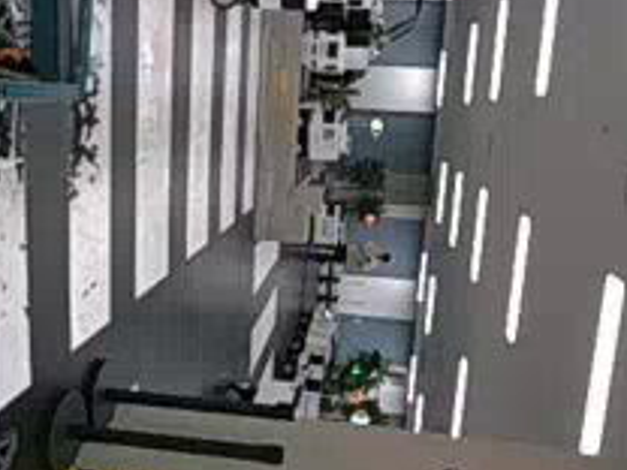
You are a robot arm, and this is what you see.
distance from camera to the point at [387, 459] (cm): 293
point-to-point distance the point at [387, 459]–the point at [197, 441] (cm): 92
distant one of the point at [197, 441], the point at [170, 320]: point at [170, 320]
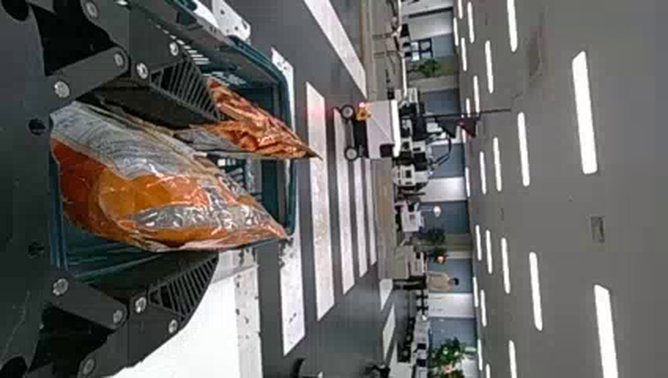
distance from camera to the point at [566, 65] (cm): 399
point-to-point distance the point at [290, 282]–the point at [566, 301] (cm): 387
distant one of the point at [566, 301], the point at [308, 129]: point at [566, 301]
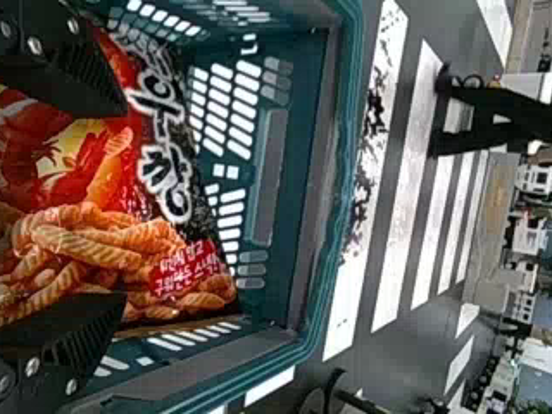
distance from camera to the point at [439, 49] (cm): 303
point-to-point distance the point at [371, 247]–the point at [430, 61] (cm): 153
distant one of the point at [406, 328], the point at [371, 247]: point at [406, 328]
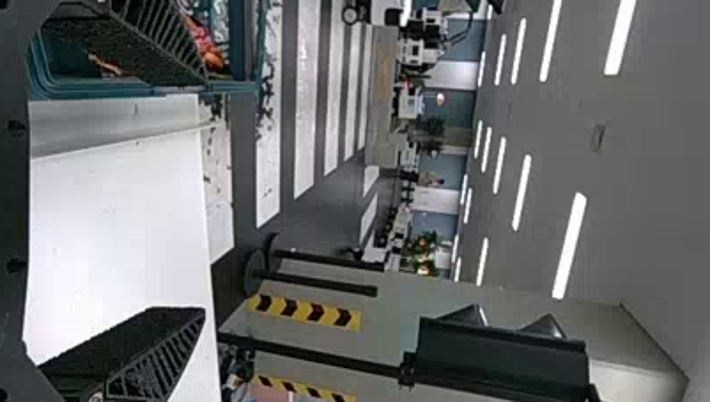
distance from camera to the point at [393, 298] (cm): 287
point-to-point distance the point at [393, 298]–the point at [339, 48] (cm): 280
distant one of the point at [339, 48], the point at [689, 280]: point at [339, 48]
